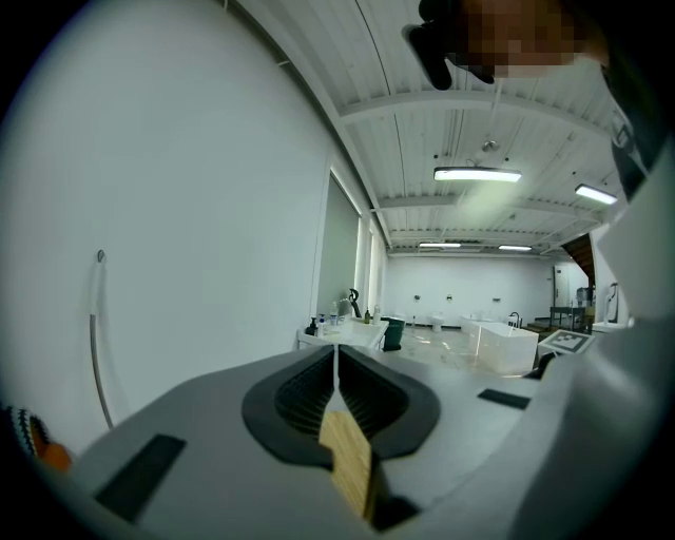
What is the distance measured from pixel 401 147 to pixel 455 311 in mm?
4688

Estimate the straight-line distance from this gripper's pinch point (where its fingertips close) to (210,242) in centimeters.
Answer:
66.6

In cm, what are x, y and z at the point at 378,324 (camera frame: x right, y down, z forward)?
(44.6, 59.8, 163.6)

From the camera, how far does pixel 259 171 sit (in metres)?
0.712

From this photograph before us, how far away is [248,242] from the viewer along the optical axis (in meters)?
0.686

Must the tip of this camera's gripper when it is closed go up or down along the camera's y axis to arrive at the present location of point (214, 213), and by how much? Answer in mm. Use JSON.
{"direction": "up", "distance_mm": 277}

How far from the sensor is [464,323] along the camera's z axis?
3.777 meters

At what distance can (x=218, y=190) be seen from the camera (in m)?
0.529

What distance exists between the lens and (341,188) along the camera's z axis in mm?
2086

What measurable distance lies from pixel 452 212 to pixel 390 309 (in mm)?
3186

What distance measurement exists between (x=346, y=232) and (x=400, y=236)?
2.548 metres

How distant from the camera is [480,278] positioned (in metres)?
3.935

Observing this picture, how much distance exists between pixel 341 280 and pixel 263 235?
145.7 cm

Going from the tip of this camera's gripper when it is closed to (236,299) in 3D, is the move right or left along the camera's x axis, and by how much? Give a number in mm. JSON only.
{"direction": "left", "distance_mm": 450}

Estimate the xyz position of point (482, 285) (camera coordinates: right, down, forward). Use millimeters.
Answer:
(4500, 501, 3886)

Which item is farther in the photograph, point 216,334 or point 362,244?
point 362,244

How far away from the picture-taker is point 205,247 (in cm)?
50.0

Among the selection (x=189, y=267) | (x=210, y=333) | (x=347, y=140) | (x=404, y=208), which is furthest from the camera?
(x=404, y=208)

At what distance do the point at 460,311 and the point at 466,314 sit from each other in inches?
9.50

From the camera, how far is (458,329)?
4228 millimetres

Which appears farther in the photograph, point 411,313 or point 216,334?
point 411,313

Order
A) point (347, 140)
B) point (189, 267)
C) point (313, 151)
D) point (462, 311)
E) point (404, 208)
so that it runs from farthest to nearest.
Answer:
point (462, 311) > point (404, 208) > point (347, 140) > point (313, 151) > point (189, 267)

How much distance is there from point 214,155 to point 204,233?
0.342 metres

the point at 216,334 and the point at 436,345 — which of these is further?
the point at 436,345

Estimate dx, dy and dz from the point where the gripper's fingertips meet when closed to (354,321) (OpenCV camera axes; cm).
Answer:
(20.3, 55.7, 169.0)

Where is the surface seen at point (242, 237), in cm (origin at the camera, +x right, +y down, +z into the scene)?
(-43.1, -14.3, 65.4)

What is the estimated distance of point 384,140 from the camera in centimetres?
157.4
